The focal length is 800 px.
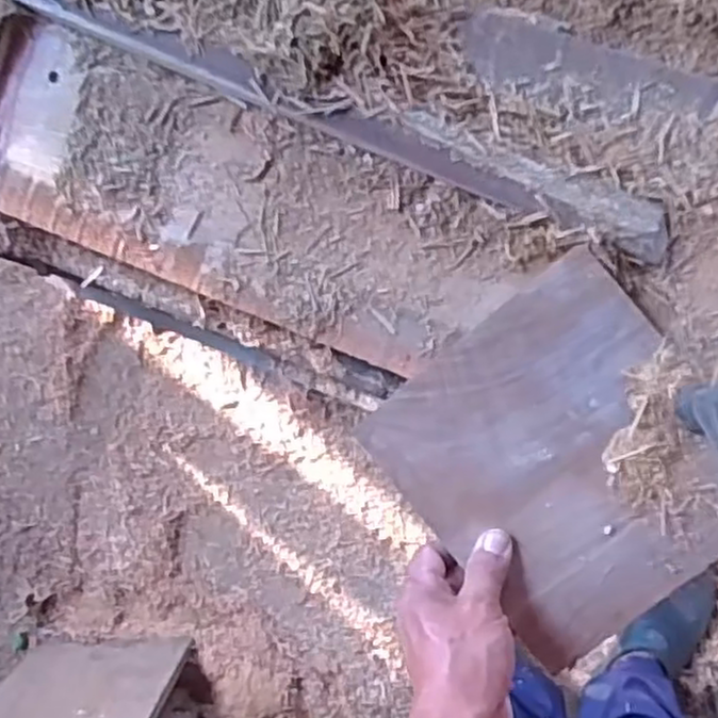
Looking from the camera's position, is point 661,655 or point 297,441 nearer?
point 661,655

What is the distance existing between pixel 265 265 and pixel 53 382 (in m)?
0.85

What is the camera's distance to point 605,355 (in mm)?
483

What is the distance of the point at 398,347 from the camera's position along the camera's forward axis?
51.9 centimetres

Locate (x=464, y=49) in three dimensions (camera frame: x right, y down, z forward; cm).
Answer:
(6.6, -19.1, 51.5)

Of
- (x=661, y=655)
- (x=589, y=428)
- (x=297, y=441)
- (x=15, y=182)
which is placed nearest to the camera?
(x=589, y=428)

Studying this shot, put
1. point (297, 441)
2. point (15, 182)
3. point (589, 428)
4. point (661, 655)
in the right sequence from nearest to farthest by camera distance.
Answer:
1. point (589, 428)
2. point (15, 182)
3. point (661, 655)
4. point (297, 441)

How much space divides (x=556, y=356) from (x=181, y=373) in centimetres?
85.1

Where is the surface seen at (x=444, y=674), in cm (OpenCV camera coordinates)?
(4.7, 17.3, 42.1)

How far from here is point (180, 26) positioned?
1.728 ft

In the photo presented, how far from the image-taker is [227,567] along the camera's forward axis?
4.041 feet

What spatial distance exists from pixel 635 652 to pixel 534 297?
29.44 inches

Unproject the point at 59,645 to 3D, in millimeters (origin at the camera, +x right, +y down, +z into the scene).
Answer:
(-469, 448, 1217)

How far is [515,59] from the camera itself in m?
0.51

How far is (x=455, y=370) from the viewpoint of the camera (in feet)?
1.62

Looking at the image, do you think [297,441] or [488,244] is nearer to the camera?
[488,244]

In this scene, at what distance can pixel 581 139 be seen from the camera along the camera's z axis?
501 millimetres

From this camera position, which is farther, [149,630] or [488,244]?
[149,630]

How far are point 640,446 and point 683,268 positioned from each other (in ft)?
0.37

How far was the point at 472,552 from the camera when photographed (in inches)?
19.04

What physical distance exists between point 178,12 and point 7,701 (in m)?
1.02

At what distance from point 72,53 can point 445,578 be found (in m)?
0.42

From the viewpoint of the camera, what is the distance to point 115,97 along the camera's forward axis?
545 millimetres
